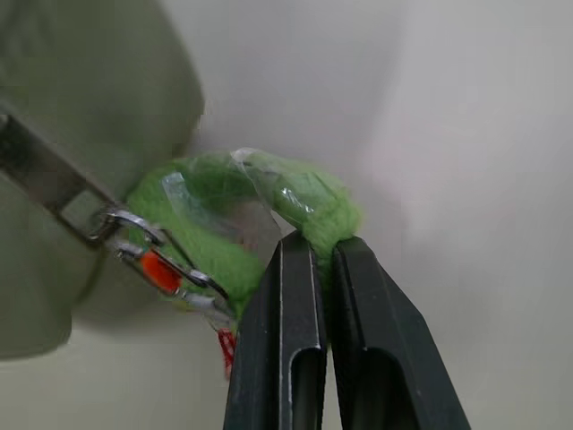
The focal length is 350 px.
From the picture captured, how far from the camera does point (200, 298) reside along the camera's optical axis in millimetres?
85

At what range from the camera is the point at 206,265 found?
0.287 feet

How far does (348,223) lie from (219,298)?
0.036 meters

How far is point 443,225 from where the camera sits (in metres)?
0.108

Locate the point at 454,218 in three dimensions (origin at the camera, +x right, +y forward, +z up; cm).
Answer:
(5.3, 10.8, -0.1)

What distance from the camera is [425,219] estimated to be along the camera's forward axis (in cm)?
11.0

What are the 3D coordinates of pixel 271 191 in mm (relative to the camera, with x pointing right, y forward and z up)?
(-3, 92, 6)

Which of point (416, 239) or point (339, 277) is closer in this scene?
point (339, 277)

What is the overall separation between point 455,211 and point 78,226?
0.351ft

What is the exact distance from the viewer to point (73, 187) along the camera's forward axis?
0.088m

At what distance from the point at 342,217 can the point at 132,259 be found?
0.173 feet

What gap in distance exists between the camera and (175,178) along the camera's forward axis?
9.9 centimetres

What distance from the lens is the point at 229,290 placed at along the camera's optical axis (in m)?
0.084

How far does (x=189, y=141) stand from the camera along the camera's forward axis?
0.125m

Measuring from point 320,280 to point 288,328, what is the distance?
0.023 metres

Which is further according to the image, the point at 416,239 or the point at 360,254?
the point at 416,239

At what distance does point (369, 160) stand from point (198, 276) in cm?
6.9

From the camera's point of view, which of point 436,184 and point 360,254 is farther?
point 436,184

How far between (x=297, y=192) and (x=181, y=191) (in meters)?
0.033

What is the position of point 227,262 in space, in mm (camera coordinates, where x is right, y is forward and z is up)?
(-13, 88, -12)

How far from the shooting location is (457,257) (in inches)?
4.13
